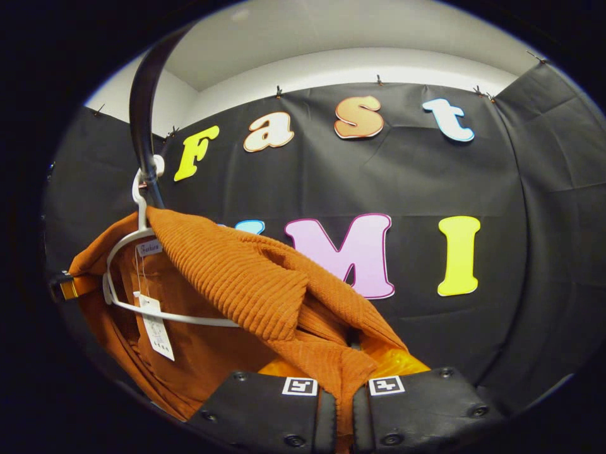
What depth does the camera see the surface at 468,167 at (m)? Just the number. 0.563
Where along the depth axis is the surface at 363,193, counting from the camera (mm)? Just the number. 669
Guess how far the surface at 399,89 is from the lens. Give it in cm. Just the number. 71.5
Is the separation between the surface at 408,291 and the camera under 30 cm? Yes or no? no
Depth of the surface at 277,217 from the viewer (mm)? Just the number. 752
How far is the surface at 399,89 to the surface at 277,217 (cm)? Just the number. 95.0
